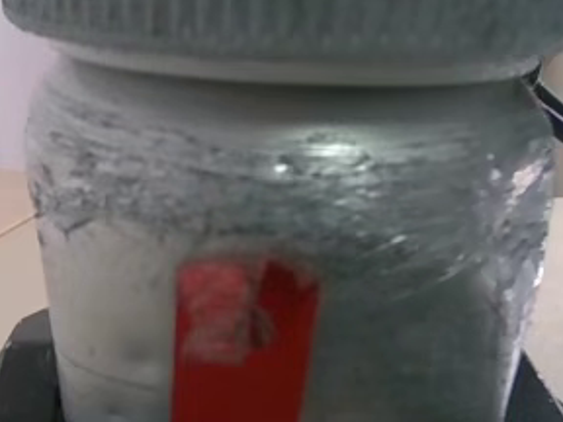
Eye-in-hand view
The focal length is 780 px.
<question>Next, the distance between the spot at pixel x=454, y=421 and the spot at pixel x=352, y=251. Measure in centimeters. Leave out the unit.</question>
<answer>1.7</answer>
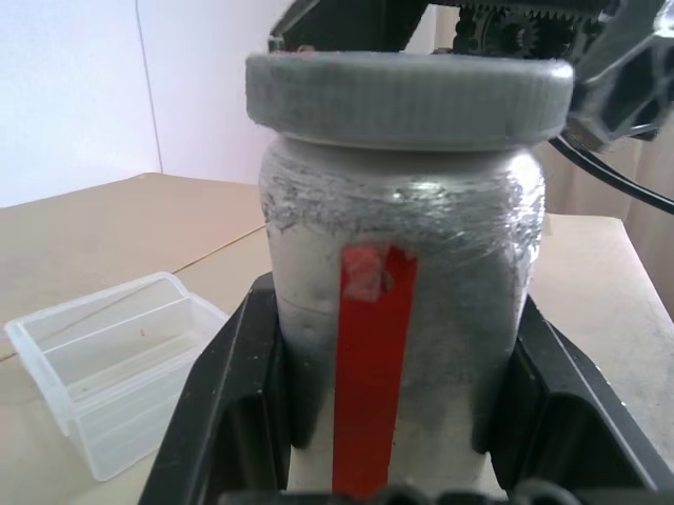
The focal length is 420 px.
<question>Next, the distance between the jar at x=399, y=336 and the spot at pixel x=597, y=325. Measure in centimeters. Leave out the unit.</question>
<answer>30.7</answer>
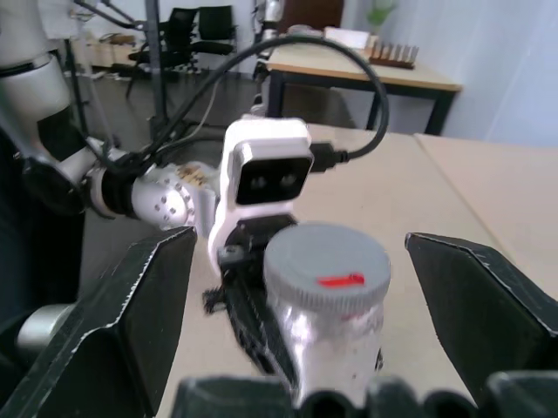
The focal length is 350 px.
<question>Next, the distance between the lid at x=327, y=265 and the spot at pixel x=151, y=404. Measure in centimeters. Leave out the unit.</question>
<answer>7.6</answer>
